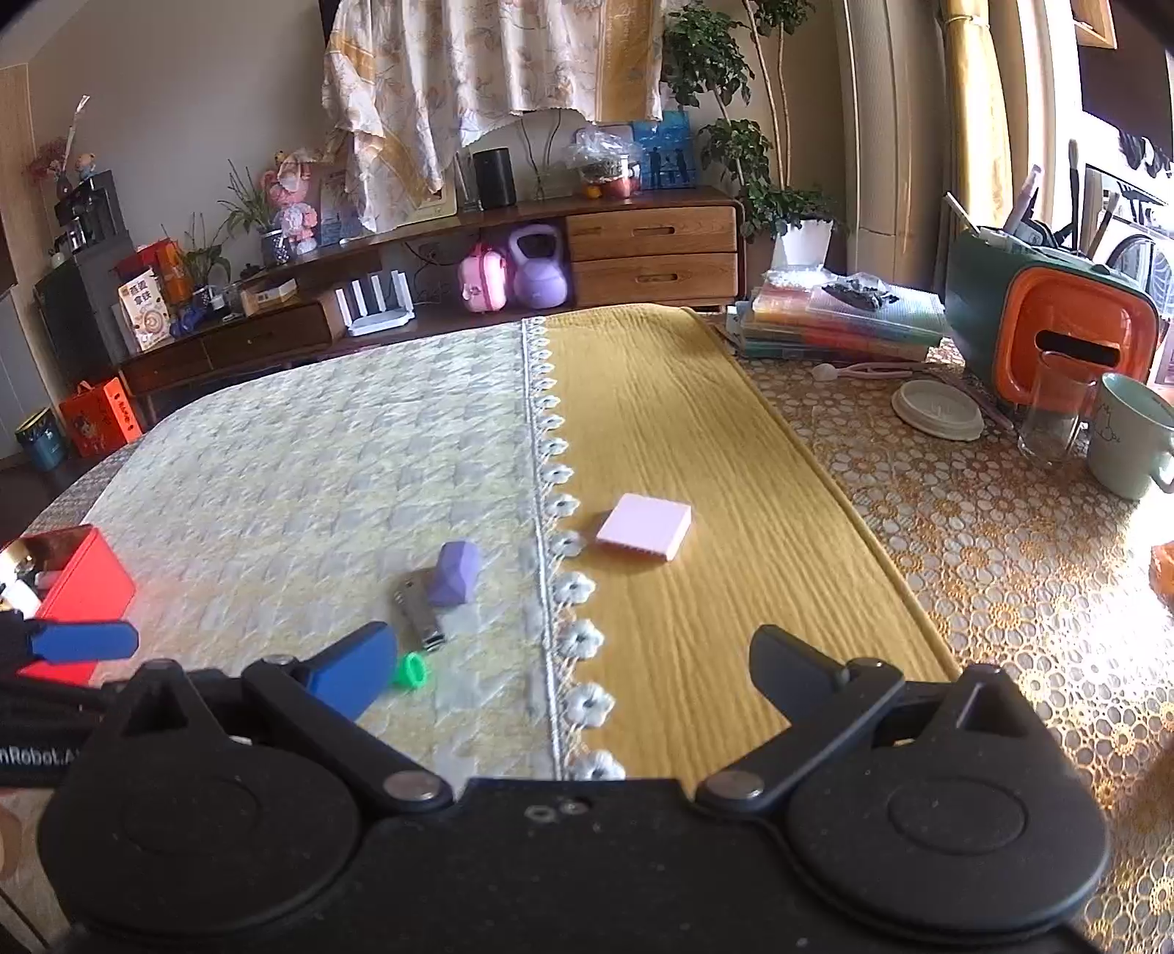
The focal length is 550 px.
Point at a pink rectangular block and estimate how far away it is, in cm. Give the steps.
Position in the image: (650, 525)
Edges: (610, 513), (684, 534)
Apparent size = sqrt((684 - 610)^2 + (534 - 513)^2) = 77 px
Physical size ≈ 4.3 cm
Depth = focal length * physical size / apparent size = 550 * 4.3 / 77 = 30.7 cm
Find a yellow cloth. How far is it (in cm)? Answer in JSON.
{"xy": [662, 415], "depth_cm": 40.8}
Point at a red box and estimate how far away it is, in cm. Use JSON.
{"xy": [111, 415], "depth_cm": 166.1}
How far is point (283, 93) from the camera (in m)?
1.351
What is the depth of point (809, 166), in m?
1.376
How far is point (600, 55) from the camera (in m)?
1.281
